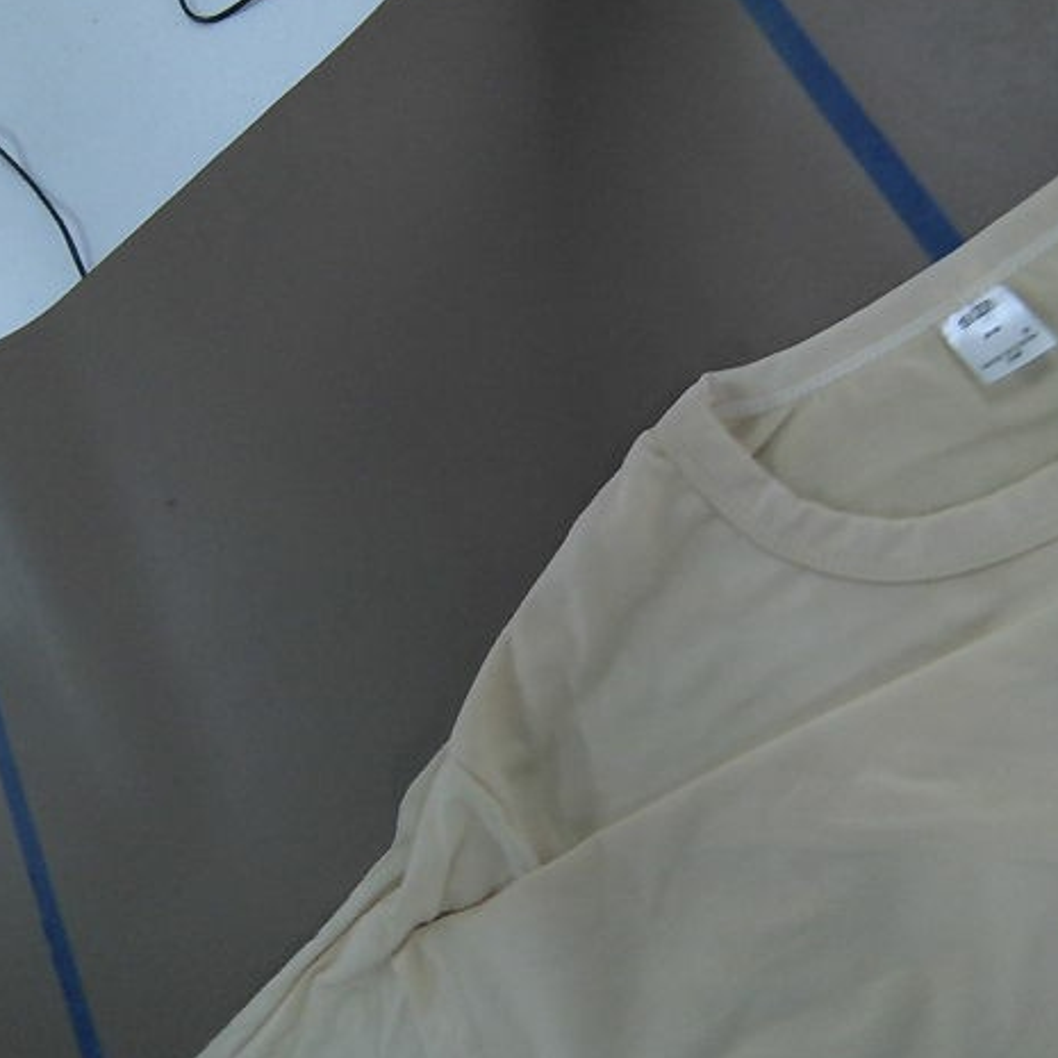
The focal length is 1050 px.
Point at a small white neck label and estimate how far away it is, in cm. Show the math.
Position in the image: (995, 333)
Edges: (975, 301), (1020, 367)
Size in pixels = √((1020 - 975)² + (367 - 301)²) = 80 px
True size ≈ 2.3 cm
Depth = focal length × true size / size in pixels = 1050 × 2.3 / 80 = 30.2 cm
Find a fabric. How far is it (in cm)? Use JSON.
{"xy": [852, 754], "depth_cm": 28.7}
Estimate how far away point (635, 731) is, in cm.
31.9
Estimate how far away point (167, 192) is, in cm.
58.5
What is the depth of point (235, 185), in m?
0.423
